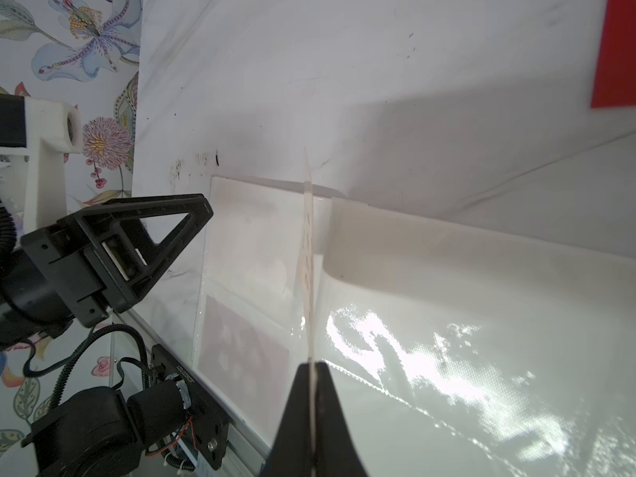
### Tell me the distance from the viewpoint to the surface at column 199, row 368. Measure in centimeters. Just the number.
35.0

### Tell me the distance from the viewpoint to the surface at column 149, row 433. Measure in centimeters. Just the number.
32.4

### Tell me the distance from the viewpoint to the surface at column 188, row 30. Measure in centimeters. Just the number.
36.3

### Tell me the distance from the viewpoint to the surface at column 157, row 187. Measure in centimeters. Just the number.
42.8

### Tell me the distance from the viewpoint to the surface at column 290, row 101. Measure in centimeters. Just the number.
25.3

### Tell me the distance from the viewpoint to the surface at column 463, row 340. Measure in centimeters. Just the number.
16.8

